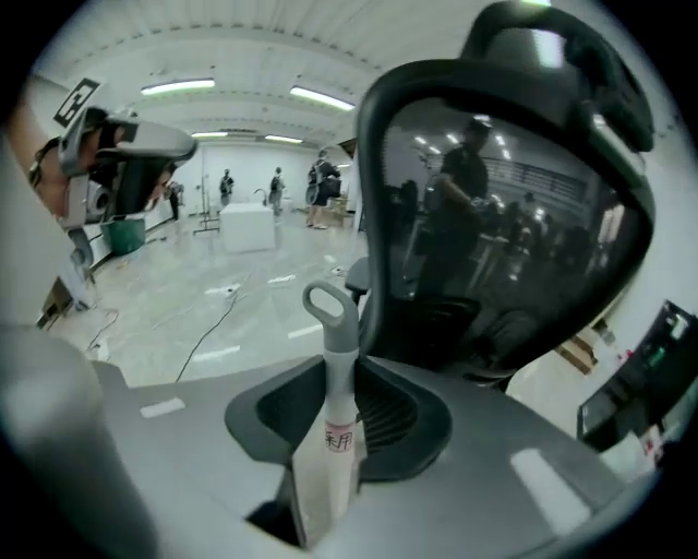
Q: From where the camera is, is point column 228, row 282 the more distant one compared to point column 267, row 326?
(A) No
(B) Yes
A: B
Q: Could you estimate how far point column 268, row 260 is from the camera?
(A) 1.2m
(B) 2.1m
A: B
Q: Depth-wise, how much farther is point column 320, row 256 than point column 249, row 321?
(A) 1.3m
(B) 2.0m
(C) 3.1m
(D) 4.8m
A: A
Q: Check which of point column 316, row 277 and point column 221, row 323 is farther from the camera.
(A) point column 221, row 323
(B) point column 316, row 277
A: B
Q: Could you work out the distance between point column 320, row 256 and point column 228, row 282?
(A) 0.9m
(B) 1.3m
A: B
